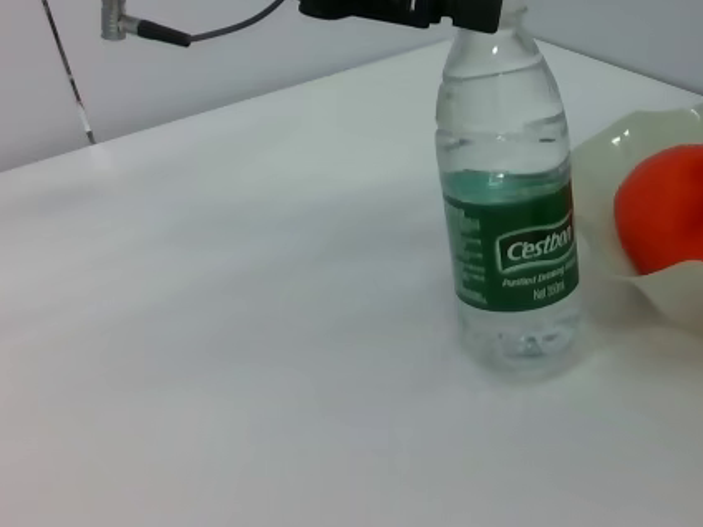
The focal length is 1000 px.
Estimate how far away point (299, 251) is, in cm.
63.9
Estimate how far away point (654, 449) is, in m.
0.42
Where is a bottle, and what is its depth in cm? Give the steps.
Position in the image: (501, 118)
Endpoints: (441, 176), (570, 162)
Apparent size = √((570 - 441)² + (176 - 162)²) = 130 px
Real size ≈ 5.9 cm
Distance = focal length × real size / apparent size = 1000 × 5.9 / 130 = 45.4 cm
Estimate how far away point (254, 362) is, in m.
0.53
